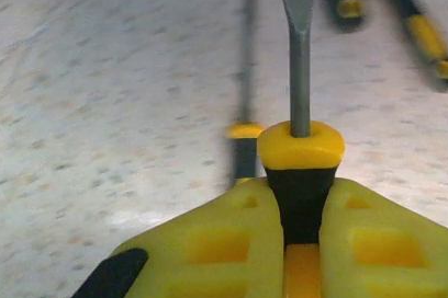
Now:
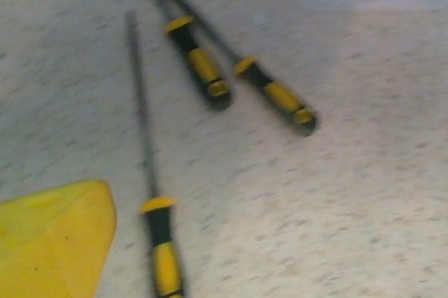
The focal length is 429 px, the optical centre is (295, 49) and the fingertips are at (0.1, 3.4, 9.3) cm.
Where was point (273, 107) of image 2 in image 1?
[411, 44]
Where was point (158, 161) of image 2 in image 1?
[256, 77]
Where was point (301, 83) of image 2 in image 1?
out of view
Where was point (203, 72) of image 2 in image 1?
out of view
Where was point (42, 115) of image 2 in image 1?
out of view
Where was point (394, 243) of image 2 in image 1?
out of view
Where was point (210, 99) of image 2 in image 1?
[336, 16]
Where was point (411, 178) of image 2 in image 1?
out of view
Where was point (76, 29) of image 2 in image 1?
out of view
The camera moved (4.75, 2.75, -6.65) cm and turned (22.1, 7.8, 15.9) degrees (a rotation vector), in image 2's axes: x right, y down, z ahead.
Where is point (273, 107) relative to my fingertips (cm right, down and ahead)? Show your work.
Same point in image 1: (411, 44)
Lens distortion: small
Corrected for the turn = (411, 44) rotated by (-22.1, -7.8, -15.9) degrees = (373, 187)
Parallax in x = 373 - 273 = 100 px
Pixels from centre = 373 - 295 = 78 px
Depth = (focal length · move right - pixels from centre · move ahead) / parallax = (429 · 4.75 - 78 · (-6.65)) / 100 = (2037.75 - (-518.7)) / 100 = 2556.45 / 100 = 25.6 cm
Right of the camera = (x - centre x) · depth / focal length = (273 - 295) · 25.6 / 429 = -1.3 cm
Down from the camera = (y - centre y) · depth / focal length = (107 - 49) · 25.6 / 429 = 3.5 cm
From the fingertips = (right, down, depth) - fingertips = (-1.3, 3.5, 25.6) - (0.1, 3.4, 9.3) = (-1.4, 0.1, 16.3) cm
Between the fingers? no
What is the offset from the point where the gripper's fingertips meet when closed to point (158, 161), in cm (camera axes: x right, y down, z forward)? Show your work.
Same point in image 1: (256, 77)
Lens distortion: small
Corrected for the turn = (256, 77) rotated by (-22.1, -7.8, -15.9) degrees = (224, 278)
Parallax in y = 278 - 161 = 117 px
Pixels from centre = 278 - 49 = 229 px
Depth = (focal length · move down - pixels from centre · move ahead) / parallax = (429 · 2.75 - 229 · (-6.65)) / 117 = (1179.75 - (-1522.85)) / 117 = 2702.6 / 117 = 23.1 cm
Right of the camera = (x - centre x) · depth / focal length = (158 - 295) · 23.1 / 429 = -7.4 cm
Down from the camera = (y - centre y) · depth / focal length = (161 - 49) · 23.1 / 429 = 6.0 cm
From the fingertips = (right, down, depth) - fingertips = (-7.4, 6.0, 23.1) - (0.1, 3.4, 9.3) = (-7.5, 2.6, 13.8) cm
Between the fingers? no
